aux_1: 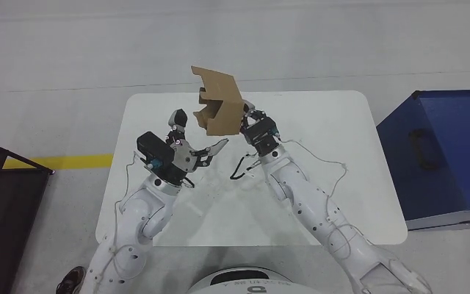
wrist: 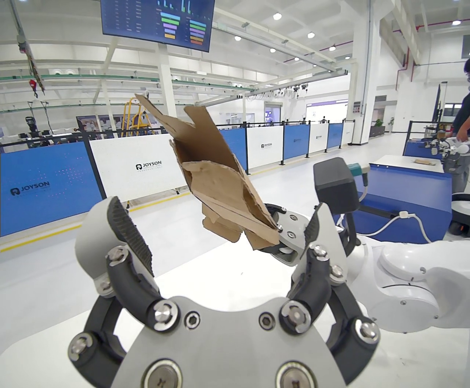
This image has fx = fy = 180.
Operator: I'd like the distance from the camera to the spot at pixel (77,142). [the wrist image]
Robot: The depth is 2.00 metres.
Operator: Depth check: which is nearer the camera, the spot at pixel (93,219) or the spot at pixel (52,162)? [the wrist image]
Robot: The spot at pixel (93,219) is closer.
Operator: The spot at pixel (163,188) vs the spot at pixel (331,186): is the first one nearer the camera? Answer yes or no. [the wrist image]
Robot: No.
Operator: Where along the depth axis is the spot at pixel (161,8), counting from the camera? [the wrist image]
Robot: The spot at pixel (161,8) sits about 2.30 metres away.
